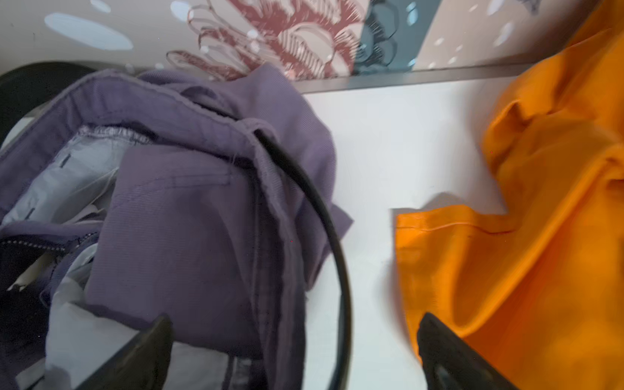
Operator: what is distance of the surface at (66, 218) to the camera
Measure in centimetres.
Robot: Approx. 18.0 cm.
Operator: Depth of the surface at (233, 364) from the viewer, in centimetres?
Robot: Approx. 12.6 cm.
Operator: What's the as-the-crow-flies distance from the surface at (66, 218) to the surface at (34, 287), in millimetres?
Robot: Approx. 47 mm.
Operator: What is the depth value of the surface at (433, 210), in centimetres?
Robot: Approx. 24.3 cm.
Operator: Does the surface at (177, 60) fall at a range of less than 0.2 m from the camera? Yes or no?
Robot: No.
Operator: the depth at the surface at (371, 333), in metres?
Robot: Approx. 0.206 m.
